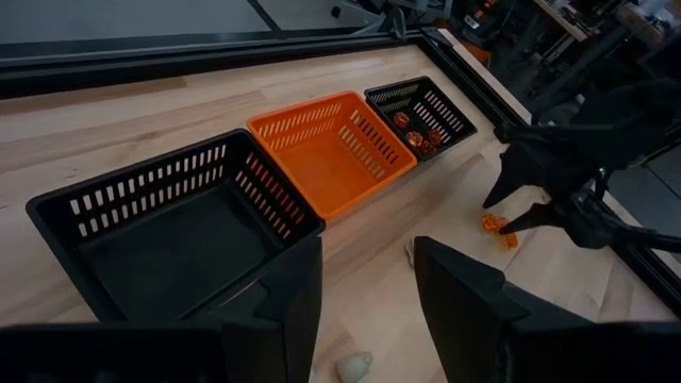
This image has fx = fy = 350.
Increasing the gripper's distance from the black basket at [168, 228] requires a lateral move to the right.
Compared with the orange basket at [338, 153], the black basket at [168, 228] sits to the left in the photo.
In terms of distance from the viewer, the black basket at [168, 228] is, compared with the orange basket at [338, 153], closer.
